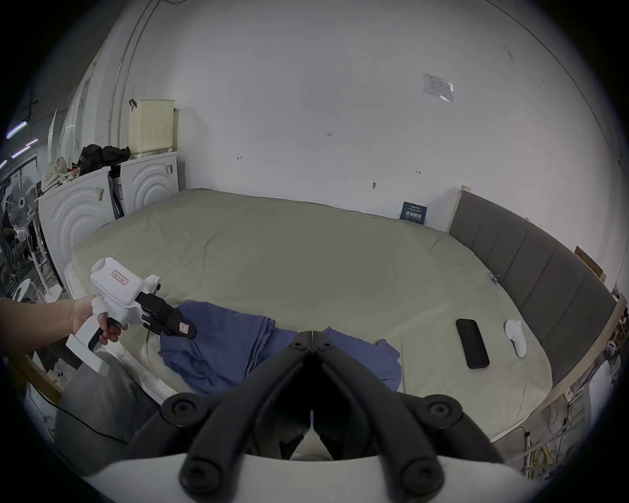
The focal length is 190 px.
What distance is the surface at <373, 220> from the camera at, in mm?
Roughly 1021mm from the viewpoint.

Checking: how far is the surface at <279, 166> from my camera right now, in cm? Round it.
About 118cm.

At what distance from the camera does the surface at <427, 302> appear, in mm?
I'd say 443mm.

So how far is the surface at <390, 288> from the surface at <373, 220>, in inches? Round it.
Roughly 24in.

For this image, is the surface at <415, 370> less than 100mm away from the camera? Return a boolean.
false

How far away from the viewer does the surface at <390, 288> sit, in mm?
I'd say 489mm.

